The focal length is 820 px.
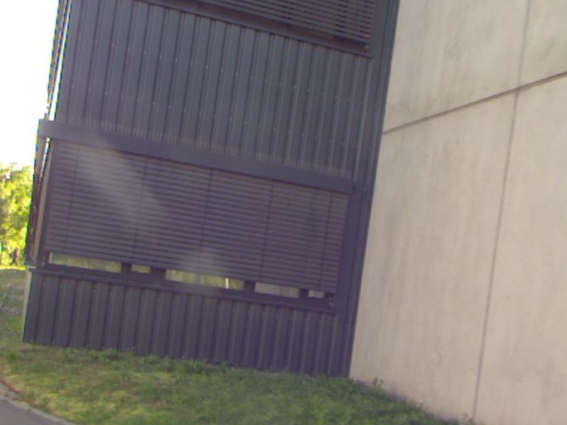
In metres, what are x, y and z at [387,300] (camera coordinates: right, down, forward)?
(1.38, 1.13, 10.77)

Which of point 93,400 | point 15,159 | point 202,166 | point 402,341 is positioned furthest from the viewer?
point 15,159

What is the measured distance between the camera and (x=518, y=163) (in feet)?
27.4

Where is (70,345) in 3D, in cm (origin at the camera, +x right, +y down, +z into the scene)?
(-273, 165, 1045)

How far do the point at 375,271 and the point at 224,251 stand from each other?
82.5 inches

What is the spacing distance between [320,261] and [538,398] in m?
4.59

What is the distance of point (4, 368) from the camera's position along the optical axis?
863 centimetres

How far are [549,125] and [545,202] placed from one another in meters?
0.73

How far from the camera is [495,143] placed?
8.84 m

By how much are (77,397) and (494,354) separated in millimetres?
4136

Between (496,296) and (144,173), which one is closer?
(496,296)

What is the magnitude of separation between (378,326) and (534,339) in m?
3.51

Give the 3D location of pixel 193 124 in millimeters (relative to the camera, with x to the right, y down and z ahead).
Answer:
(-1200, -1114, 11083)

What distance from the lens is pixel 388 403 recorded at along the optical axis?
9587mm

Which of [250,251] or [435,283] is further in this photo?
[250,251]

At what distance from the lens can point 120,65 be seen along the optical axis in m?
10.8

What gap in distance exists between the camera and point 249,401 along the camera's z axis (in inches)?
323

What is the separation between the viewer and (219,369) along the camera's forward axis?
398 inches

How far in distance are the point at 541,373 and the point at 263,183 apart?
495 cm

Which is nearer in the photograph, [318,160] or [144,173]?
[144,173]

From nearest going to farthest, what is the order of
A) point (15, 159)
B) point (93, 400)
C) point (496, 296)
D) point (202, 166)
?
point (93, 400) → point (496, 296) → point (202, 166) → point (15, 159)

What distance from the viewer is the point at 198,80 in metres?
11.1

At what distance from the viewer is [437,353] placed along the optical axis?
9.28 meters
